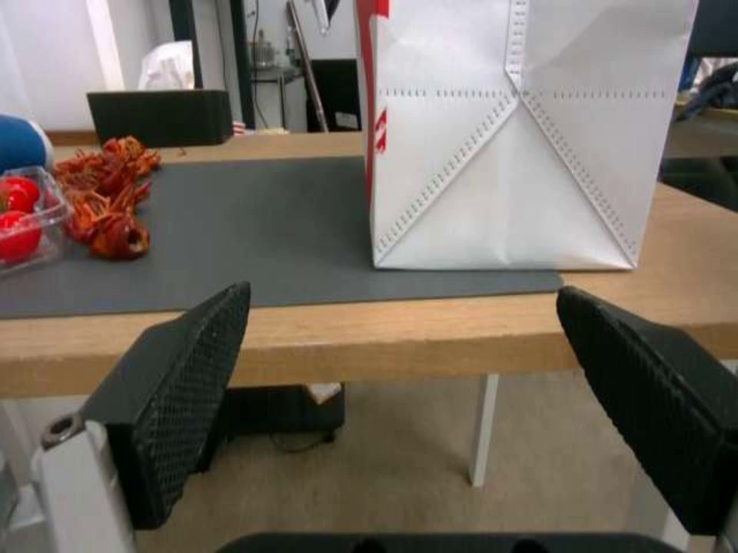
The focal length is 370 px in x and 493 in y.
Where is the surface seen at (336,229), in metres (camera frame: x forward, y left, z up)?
(0.365, 0.034, 0.038)

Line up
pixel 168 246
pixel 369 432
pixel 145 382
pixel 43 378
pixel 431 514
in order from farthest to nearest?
pixel 369 432 → pixel 431 514 → pixel 168 246 → pixel 43 378 → pixel 145 382

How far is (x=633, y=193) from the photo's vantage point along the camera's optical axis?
0.876 feet

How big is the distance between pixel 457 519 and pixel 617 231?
1013 mm

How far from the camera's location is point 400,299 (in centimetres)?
26.1

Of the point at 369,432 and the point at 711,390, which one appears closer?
the point at 711,390

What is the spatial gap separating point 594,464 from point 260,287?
138.7 centimetres

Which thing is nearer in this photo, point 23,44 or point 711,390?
point 711,390

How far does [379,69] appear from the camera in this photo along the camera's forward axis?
0.239m

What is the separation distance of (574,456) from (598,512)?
6.79 inches

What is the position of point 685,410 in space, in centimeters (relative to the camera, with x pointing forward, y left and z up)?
(7.4, -6.3, -1.9)

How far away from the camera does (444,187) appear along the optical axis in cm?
26.8

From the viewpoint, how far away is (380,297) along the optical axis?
26.1cm

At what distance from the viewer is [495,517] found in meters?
1.126

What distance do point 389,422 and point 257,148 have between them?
3.145 feet

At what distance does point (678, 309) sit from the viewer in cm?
24.9

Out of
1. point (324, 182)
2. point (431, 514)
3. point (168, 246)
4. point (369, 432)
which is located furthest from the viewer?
point (369, 432)

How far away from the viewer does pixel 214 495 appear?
1158mm

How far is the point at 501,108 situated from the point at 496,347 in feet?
0.398

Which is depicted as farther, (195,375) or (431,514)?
(431,514)

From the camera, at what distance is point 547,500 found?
3.826ft

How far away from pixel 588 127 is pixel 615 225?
0.062 meters

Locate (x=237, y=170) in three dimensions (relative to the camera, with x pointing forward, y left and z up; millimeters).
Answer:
(563, 202, 127)
